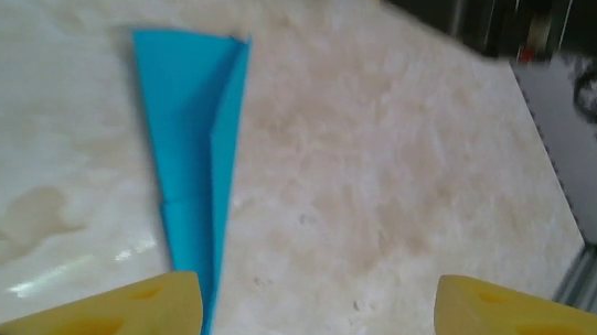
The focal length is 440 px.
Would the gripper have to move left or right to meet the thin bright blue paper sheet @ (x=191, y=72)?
left
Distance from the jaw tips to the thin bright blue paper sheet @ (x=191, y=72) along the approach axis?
about 0.189 m
